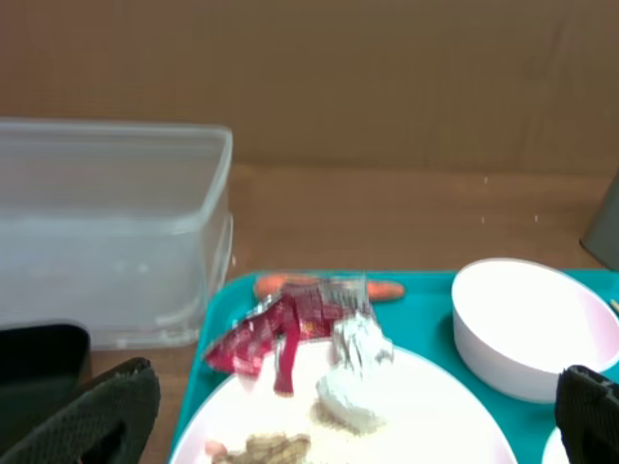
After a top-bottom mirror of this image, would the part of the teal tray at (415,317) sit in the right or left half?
Right

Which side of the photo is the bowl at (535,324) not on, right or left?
Left

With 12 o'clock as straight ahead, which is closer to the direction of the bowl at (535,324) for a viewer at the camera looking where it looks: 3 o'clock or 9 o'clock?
3 o'clock

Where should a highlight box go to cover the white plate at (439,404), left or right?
Right

